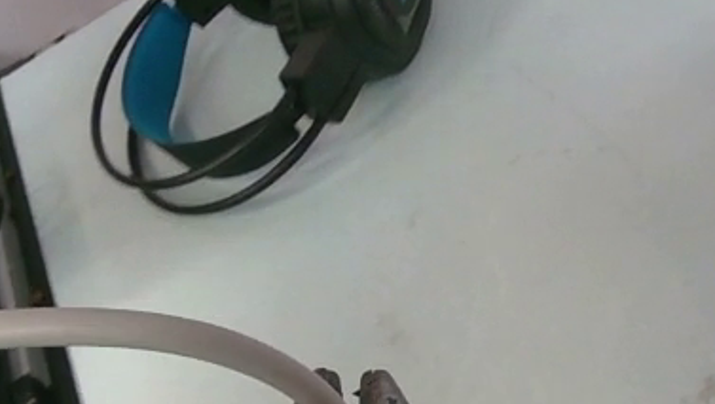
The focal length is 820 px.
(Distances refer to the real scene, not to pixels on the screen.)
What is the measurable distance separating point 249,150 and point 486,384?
180mm

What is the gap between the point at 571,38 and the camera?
470 mm

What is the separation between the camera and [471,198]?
0.428 metres

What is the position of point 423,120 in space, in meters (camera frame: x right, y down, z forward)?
(0.038, -0.045, 0.472)

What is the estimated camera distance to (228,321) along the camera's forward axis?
1.427 ft

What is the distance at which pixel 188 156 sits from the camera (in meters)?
0.466

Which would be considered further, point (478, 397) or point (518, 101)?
point (518, 101)

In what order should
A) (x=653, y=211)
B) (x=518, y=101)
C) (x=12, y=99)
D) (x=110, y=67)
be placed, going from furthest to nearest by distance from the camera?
(x=12, y=99) > (x=110, y=67) > (x=518, y=101) > (x=653, y=211)

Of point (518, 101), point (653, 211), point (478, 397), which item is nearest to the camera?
point (478, 397)

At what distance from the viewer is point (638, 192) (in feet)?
1.299

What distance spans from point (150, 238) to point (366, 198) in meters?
0.138

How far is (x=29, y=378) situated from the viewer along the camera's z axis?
45.8cm

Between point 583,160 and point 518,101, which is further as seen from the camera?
point 518,101

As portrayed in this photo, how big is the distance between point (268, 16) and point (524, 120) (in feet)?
0.630

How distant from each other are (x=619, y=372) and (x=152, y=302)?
25.8 centimetres

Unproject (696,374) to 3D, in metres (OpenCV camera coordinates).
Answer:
(0.142, 0.072, 0.334)

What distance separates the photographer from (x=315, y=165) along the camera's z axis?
48.0 cm

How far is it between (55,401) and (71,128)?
0.685ft

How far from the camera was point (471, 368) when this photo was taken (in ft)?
1.215

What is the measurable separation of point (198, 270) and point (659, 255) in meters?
0.246

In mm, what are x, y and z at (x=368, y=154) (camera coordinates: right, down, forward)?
(6, -26, 471)

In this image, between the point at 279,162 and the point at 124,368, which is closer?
the point at 124,368

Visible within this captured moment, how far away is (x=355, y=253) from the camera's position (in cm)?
43.3
